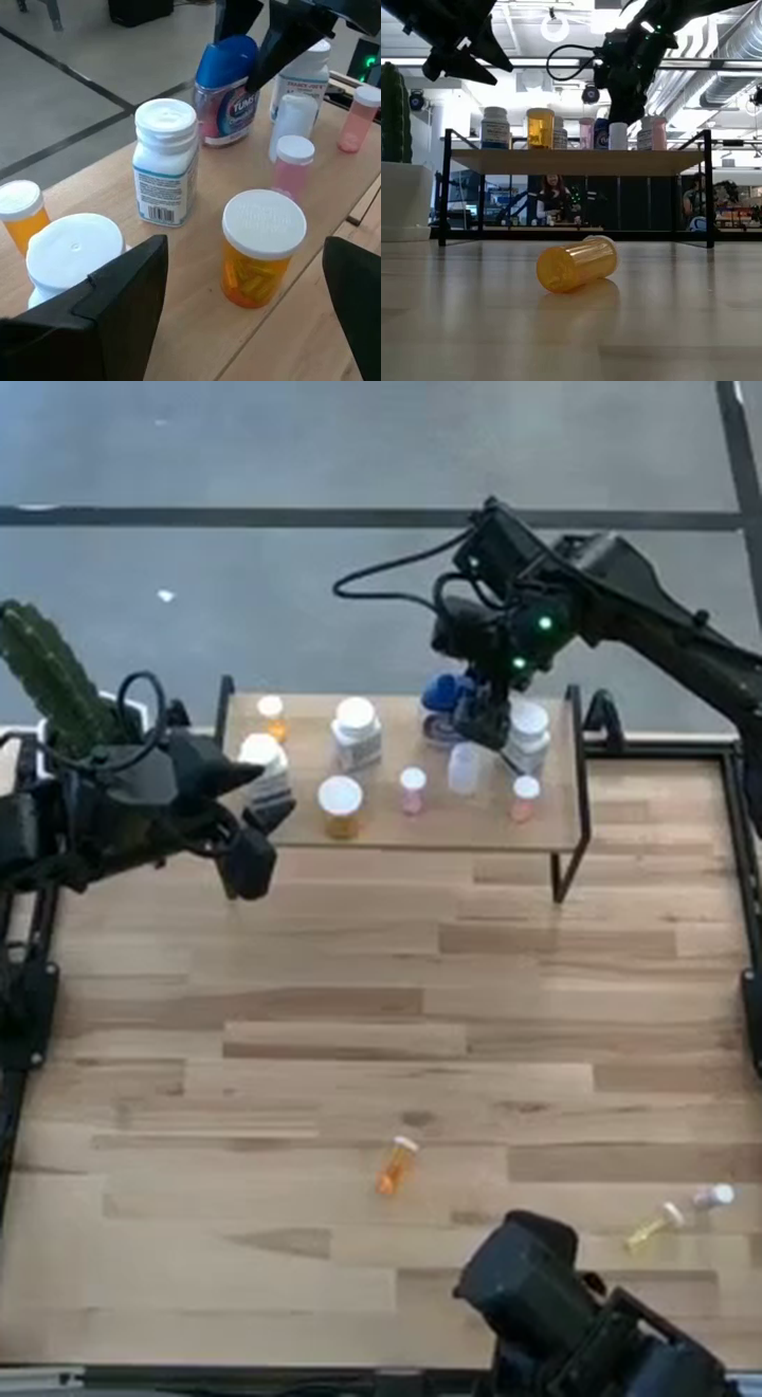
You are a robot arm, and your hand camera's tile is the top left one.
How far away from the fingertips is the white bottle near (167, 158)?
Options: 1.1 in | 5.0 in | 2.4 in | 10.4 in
5.0 in
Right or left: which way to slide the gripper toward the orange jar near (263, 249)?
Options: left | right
right
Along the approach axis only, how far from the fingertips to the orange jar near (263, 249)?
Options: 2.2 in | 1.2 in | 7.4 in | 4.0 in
2.2 in
